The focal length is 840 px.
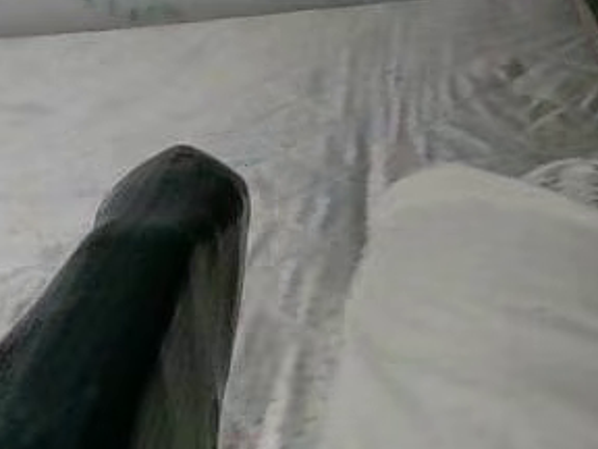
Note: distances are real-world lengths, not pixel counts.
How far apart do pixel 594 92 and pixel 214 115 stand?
49.6 cm

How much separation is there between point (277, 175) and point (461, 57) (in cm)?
35.0

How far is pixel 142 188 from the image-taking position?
9.2 cm

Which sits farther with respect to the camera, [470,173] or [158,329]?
[470,173]

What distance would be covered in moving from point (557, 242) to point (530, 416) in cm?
15.2

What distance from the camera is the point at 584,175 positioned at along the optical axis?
2.025 feet

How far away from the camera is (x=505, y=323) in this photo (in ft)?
1.614

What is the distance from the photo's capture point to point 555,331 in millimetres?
471

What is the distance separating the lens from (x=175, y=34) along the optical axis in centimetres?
142.8

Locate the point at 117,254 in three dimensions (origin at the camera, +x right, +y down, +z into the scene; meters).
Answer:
(-0.016, 0.003, 0.076)

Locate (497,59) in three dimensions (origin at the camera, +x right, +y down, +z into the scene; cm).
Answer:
(27.2, -22.6, 113.3)

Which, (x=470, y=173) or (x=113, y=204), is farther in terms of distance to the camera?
(x=470, y=173)

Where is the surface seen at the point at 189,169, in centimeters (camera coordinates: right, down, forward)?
(-1.2, -0.6, 9.7)

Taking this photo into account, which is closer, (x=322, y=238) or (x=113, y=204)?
(x=113, y=204)

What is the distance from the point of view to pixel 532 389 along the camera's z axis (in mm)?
443

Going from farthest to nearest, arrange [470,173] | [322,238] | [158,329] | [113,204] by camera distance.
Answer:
[322,238], [470,173], [113,204], [158,329]

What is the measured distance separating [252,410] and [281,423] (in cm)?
2.9

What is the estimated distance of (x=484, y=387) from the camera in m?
0.457

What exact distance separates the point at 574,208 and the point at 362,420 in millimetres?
209

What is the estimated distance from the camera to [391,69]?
1.167 metres

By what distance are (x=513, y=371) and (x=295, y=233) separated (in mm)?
451

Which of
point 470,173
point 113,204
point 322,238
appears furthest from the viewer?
point 322,238

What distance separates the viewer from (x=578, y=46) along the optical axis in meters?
1.119
